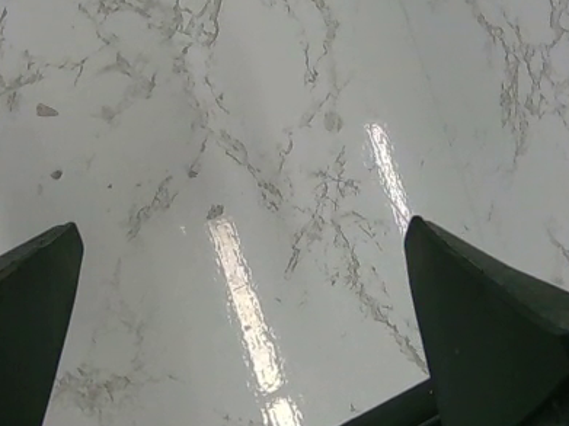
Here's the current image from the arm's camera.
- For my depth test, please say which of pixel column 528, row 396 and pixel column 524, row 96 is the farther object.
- Pixel column 524, row 96
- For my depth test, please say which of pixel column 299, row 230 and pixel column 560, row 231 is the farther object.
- Pixel column 560, row 231
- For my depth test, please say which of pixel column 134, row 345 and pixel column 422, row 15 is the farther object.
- Pixel column 422, row 15
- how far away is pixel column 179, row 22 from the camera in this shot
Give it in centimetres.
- 31.4 centimeters
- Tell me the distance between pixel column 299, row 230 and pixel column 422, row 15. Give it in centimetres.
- 17.3 centimeters
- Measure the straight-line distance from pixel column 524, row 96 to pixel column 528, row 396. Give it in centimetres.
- 36.4 centimeters
